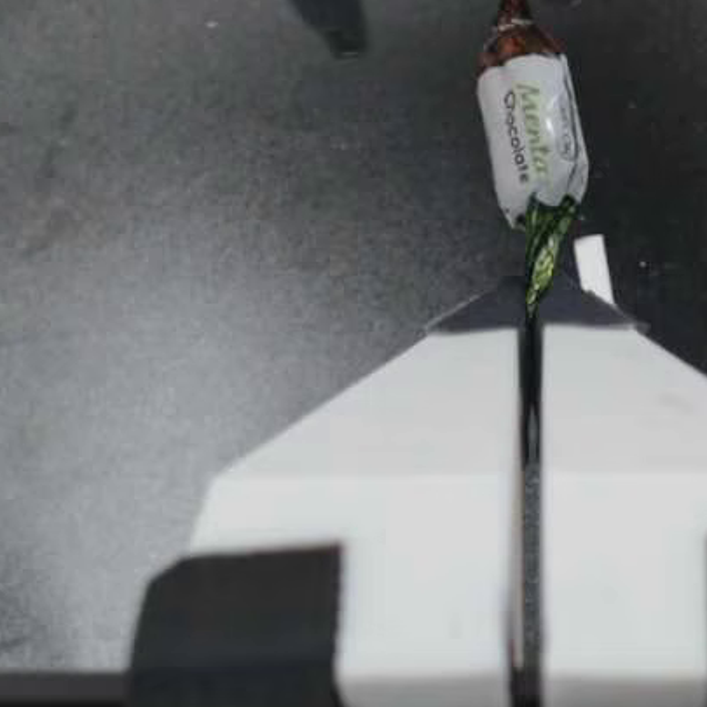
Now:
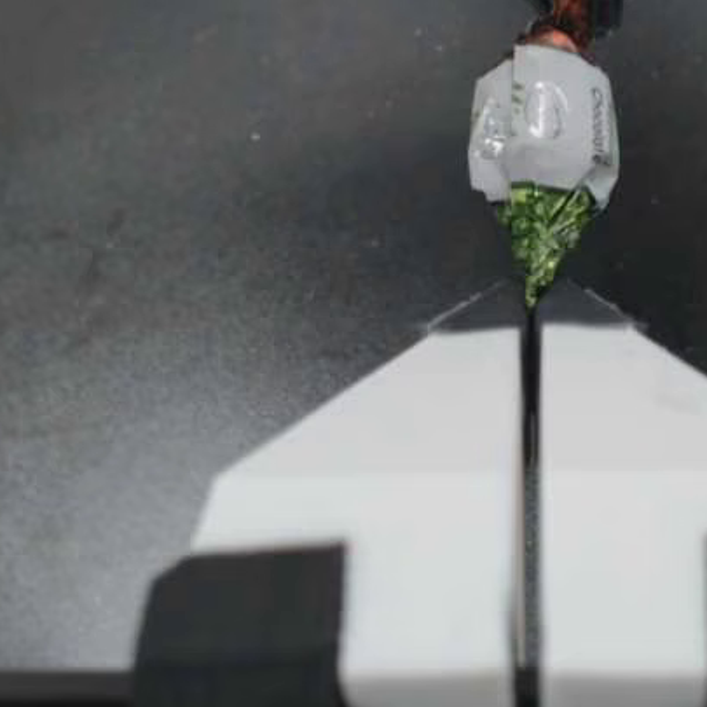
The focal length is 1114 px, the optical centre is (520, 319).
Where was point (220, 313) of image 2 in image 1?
[185, 218]
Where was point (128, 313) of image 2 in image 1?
[88, 217]
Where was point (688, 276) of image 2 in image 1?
[667, 187]
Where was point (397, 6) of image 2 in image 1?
out of view
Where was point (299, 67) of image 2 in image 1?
out of view
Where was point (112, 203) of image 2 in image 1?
[63, 96]
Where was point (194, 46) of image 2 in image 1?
out of view
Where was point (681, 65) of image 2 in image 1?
out of view
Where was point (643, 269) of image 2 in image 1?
[621, 179]
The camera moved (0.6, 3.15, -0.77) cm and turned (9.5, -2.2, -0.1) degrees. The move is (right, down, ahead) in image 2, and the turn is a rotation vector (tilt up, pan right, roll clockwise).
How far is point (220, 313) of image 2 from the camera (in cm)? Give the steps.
Match in image 1: (185, 218)
Lens distortion: small
Without the rotation = (185, 218) rotated by (-9.5, 2.2, 0.1) degrees = (232, 403)
Disparity in y = 403 - 313 = 90 px
Pixels from centre = 403 - 319 = 84 px
Depth = (focal length * move down - pixels from centre * move ahead) / disparity = (1114 * 3.15 - 84 * (-0.77)) / 90 = (3509.1 - (-64.68)) / 90 = 3573.78 / 90 = 39.7 cm
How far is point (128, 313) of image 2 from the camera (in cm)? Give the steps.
Match in image 1: (88, 217)
Lens distortion: small
Without the rotation = (88, 217) rotated by (-9.5, 2.2, 0.1) degrees = (137, 402)
Disparity in y = 402 - 313 = 89 px
Pixels from centre = 402 - 319 = 83 px
Depth = (focal length * move down - pixels from centre * move ahead) / disparity = (1114 * 3.15 - 83 * (-0.77)) / 89 = (3509.1 - (-63.91)) / 89 = 3573.01 / 89 = 40.1 cm
